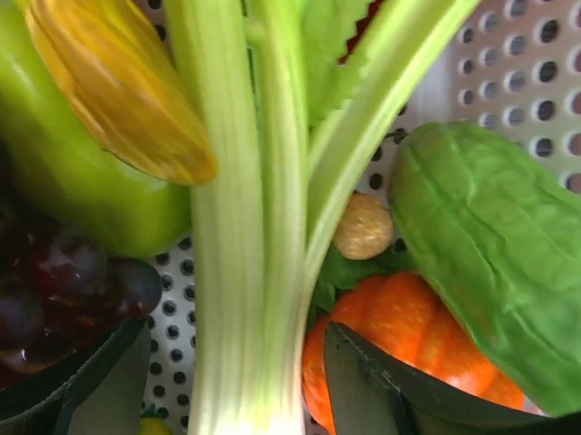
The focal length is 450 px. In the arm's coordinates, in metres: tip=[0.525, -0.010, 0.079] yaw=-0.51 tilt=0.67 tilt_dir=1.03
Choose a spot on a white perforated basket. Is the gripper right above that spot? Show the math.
White perforated basket: pixel (523, 69)
Where the gripper would land: (235, 329)
Error right in the image ≈ 0.093 m
Error up in the image ≈ 0.084 m
Image right, in the arm's axes = (cos(yaw), sin(yaw)) = (cos(-0.51), sin(-0.51)) = (0.873, -0.488)
Image up, in the arm's axes = (-sin(yaw), cos(yaw)) = (0.488, 0.873)
Move = error right × image right + error up × image up = 0.093 × (0.873, -0.488) + 0.084 × (0.488, 0.873) = (0.122, 0.028) m
Target = tip + move = (0.525, -0.010) + (0.122, 0.028) = (0.647, 0.018) m
Distance to move = √(0.122² + 0.028²) = 0.125 m
Lined up (within 0.02 m)? 0.125 ≥ 0.02, so no
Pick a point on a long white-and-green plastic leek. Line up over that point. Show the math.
Long white-and-green plastic leek: pixel (296, 120)
Where the gripper would land: (235, 329)
Error right in the image ≈ 0.016 m
Error up in the image ≈ 0.064 m
Image right, in the arm's axes = (cos(yaw), sin(yaw)) = (cos(-0.51), sin(-0.51)) = (0.873, -0.488)
Image up, in the arm's axes = (-sin(yaw), cos(yaw)) = (0.488, 0.873)
Move = error right × image right + error up × image up = 0.016 × (0.873, -0.488) + 0.064 × (0.488, 0.873) = (0.045, 0.048) m
Target = tip + move = (0.525, -0.010) + (0.045, 0.048) = (0.570, 0.038) m
Distance to move = √(0.045² + 0.048²) = 0.066 m
Already lined up (within 0.02 m)? 0.066 ≥ 0.02, so no
